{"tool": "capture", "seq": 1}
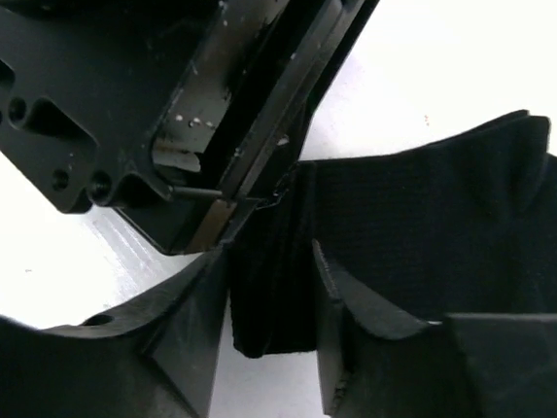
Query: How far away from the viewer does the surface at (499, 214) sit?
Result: About 16.9 centimetres
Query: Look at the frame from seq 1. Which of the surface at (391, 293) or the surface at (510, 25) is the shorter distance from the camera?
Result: The surface at (391, 293)
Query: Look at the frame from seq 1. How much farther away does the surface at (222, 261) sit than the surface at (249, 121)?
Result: About 7.7 centimetres
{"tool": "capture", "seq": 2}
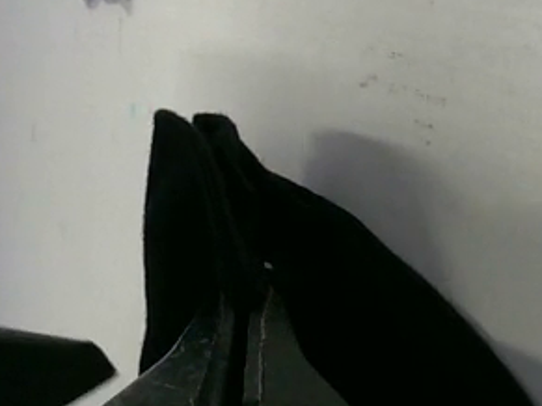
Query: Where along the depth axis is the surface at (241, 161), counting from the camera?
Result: About 15.6 centimetres
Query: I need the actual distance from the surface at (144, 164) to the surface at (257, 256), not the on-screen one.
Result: About 14.1 centimetres
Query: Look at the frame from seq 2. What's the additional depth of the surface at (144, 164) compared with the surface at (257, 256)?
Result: About 13.2 centimetres
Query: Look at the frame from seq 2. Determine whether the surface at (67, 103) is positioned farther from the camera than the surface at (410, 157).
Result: Yes
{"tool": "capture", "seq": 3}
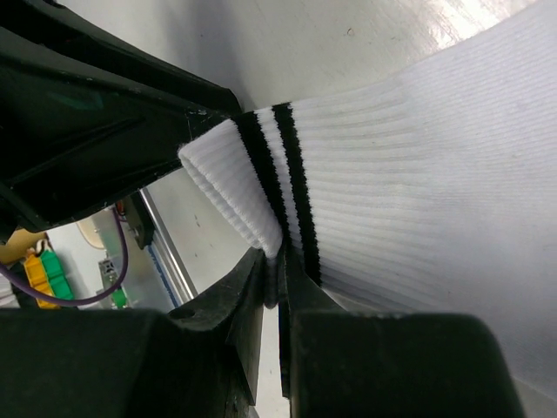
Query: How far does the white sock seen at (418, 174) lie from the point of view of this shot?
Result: About 8.9 centimetres
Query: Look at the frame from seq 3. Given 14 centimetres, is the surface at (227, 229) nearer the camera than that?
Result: No
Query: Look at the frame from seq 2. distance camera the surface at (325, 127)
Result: About 17.3 centimetres
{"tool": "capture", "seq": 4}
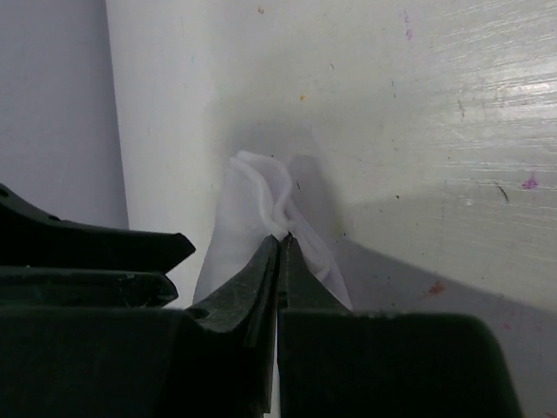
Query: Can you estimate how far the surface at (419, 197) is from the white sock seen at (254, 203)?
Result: About 7.5 centimetres
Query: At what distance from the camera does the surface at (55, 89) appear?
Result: About 59.4 centimetres
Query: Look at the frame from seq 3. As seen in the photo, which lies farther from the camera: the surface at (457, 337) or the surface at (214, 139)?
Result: The surface at (214, 139)
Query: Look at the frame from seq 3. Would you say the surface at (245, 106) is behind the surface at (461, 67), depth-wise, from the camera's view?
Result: Yes
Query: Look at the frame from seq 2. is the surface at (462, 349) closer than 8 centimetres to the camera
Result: No
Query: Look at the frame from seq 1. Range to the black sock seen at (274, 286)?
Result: About 14.2 centimetres
